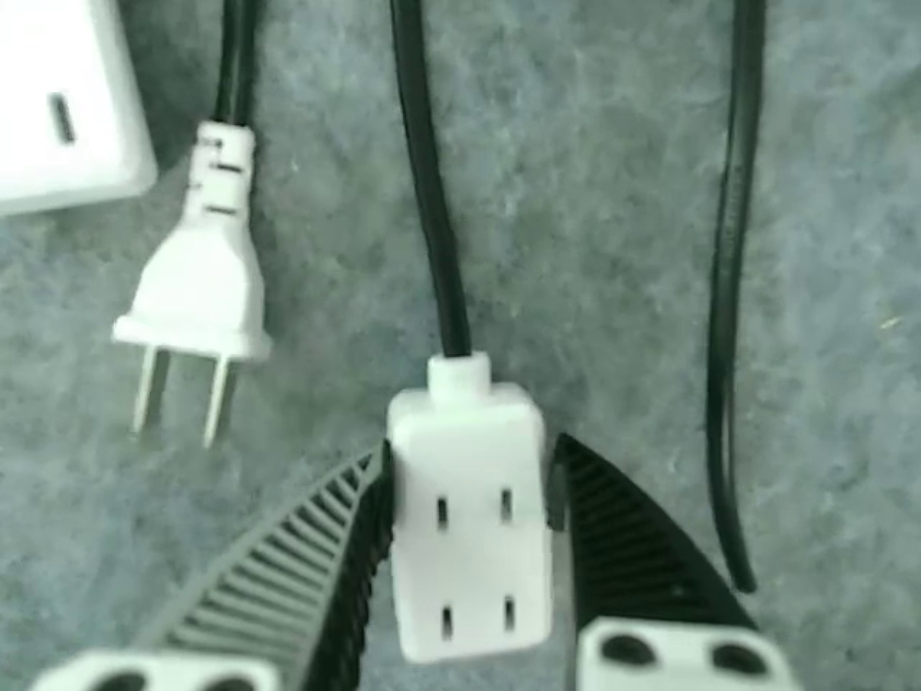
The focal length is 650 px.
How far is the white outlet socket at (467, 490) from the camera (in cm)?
11.9
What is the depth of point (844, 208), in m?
0.14
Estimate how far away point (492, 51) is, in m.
0.12
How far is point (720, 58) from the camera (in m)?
0.12
